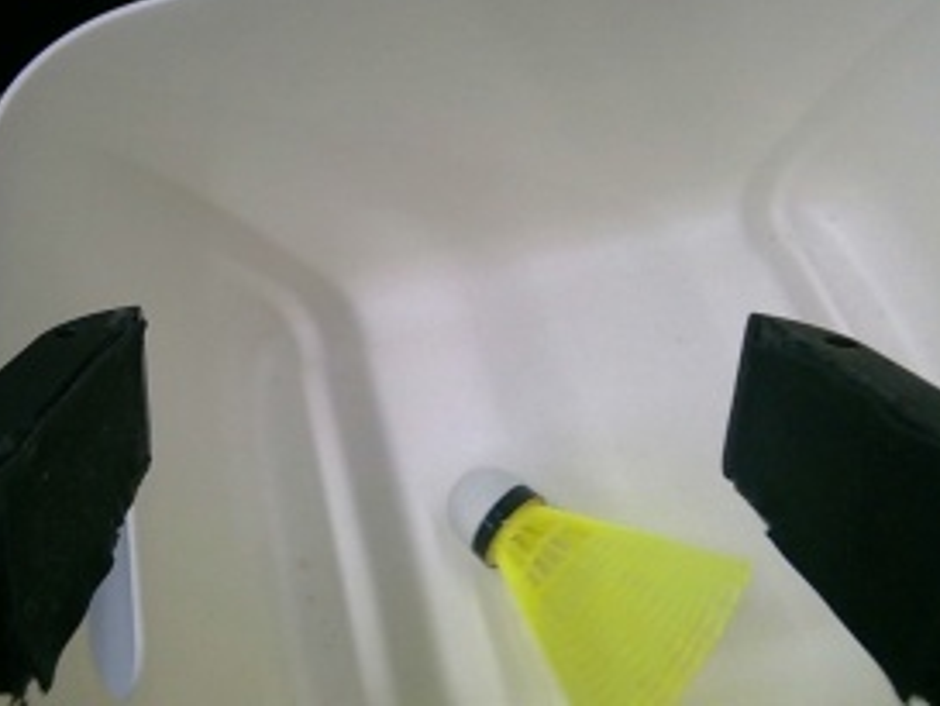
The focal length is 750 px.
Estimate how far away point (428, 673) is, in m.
0.229
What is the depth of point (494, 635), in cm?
23.2
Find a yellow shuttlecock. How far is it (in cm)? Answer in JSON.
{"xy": [624, 594], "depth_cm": 21.0}
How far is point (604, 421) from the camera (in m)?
0.257
